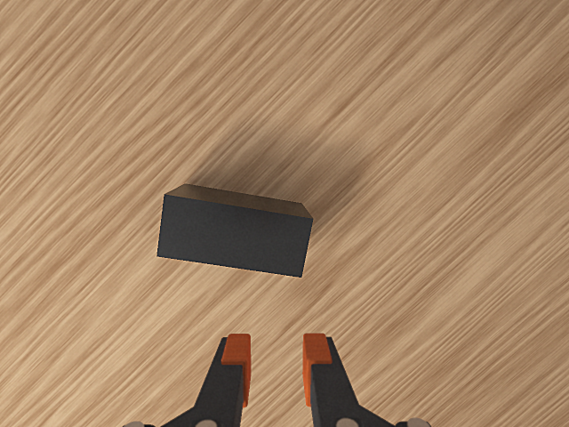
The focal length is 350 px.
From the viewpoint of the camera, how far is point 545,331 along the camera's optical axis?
1.078 feet

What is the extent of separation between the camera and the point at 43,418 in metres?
0.31

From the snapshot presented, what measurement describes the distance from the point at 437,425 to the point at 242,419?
18.8 centimetres

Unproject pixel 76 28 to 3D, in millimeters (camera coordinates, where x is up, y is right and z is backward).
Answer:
(133, -150, -253)

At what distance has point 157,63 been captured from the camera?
26.1 centimetres

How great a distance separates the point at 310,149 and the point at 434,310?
183 millimetres

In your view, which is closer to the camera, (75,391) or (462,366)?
(75,391)

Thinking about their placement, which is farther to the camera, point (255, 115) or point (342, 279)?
point (342, 279)

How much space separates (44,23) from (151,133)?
0.10 meters

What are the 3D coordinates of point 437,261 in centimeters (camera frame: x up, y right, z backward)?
(-4.2, 13.4, -30.7)

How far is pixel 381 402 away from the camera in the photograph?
1.084 feet

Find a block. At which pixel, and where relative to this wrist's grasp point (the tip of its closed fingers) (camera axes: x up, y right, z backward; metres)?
(234,230), offset (0.035, -0.030, -0.109)

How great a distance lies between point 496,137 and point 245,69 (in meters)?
0.21

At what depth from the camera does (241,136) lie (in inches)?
10.84

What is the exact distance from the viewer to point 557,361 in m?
0.34

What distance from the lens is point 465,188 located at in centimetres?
29.6

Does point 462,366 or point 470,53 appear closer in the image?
point 470,53

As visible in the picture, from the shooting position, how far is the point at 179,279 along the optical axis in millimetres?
294
